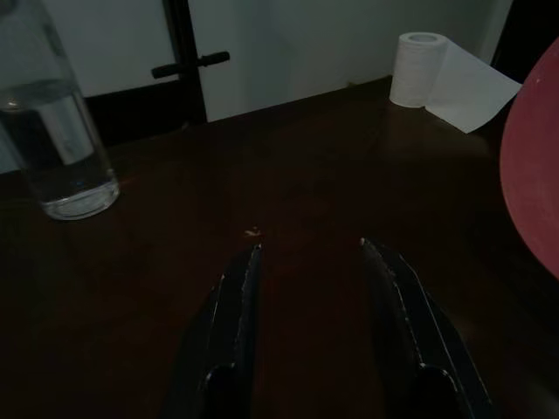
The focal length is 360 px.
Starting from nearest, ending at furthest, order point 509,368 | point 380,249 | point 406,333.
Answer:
point 406,333 < point 380,249 < point 509,368

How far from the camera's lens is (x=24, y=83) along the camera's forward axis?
25.6cm

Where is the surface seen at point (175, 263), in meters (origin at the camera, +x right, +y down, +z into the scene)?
(-0.084, 0.041, 0.280)

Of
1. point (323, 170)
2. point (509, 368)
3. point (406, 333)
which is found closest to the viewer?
point (406, 333)

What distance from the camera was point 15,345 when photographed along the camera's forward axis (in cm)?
22.7

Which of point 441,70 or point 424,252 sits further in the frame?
point 441,70

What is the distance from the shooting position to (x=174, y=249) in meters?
0.294

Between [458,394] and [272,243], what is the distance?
9.31 inches

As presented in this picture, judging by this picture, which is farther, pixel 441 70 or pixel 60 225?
pixel 441 70

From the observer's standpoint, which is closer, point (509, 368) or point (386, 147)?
point (509, 368)

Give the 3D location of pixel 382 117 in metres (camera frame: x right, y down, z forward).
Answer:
(0.141, -0.133, 0.509)

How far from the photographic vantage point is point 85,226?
0.322 metres

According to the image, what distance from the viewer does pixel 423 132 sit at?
18.42 inches

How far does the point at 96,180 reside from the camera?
0.323 meters

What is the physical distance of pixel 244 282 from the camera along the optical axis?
8.5 centimetres

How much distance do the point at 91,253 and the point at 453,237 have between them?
295 millimetres

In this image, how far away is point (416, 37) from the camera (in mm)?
540

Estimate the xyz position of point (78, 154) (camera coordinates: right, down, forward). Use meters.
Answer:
(-0.173, -0.048, 0.302)

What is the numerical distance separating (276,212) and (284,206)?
0.038 ft

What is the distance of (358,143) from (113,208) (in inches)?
11.20

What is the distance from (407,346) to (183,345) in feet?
0.144

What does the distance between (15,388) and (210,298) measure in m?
0.203

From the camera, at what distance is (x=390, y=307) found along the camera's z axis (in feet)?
0.268
